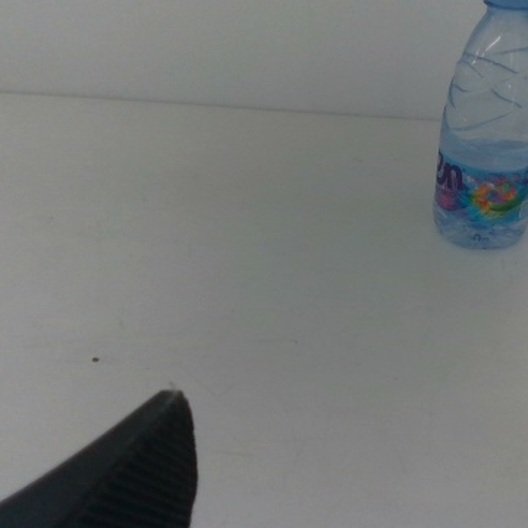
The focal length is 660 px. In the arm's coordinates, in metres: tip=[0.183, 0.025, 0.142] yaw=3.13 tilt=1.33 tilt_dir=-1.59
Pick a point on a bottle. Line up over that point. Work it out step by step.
Bottle: at (495, 123)
Going straight down, the gripper lands: below the image
Offset right in the image: about 0.073 m
Offset up in the image: about 0.288 m
Image right, in the arm's axes = (cos(yaw), sin(yaw)) = (cos(3.13), sin(3.13)) = (-1.000, 0.012)
Image up, in the arm's axes = (-sin(yaw), cos(yaw)) = (-0.012, -1.000)
Move = offset right * image right + offset up * image up = 0.073 * (-1.000, 0.012) + 0.288 * (-0.012, -1.000) = (-0.076, -0.287) m
Goal = tip + move = (0.183, 0.025) + (-0.076, -0.287) = (0.107, -0.262) m
Length of the move = sqrt((-0.076)^2 + (-0.287)^2) = 0.297 m
Lined up before the move (within 0.02 m)? 0.297 >= 0.02, so no
